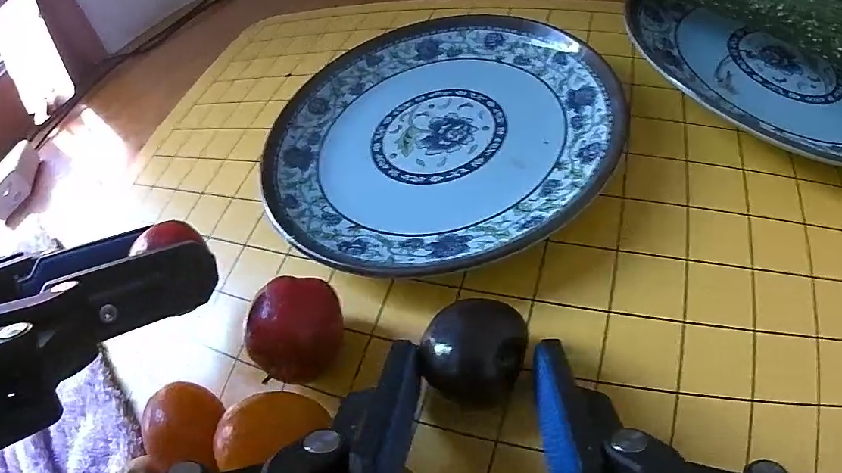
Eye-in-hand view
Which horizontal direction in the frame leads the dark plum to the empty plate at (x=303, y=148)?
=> Left
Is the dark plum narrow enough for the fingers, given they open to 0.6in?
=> Nope
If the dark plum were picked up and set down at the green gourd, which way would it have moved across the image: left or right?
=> Right
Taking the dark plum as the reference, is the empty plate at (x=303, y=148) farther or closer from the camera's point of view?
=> Farther
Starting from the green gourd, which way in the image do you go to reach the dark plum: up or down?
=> Down
